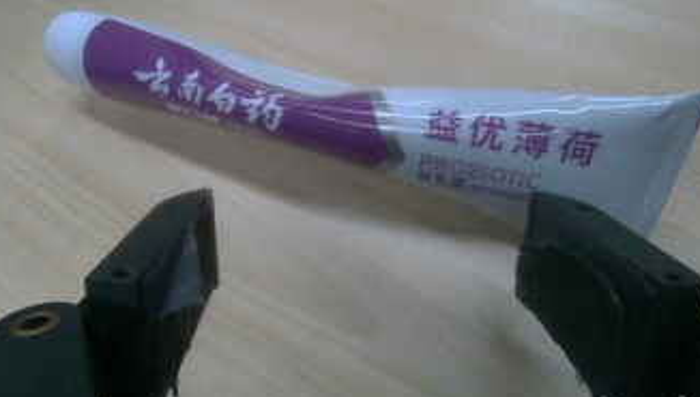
- the toothpaste tube at (355,116) camera distance (cm): 11.9
- sensor-to-point (327,181) distance (cm): 14.9
- point (572,108) vs point (338,320) closest: point (572,108)
- point (344,95) observed depth (cm): 12.4
- extra camera distance point (501,63) compared to point (430,183) (cm): 3.7
- point (370,327) depth (from camera) (cm): 12.8
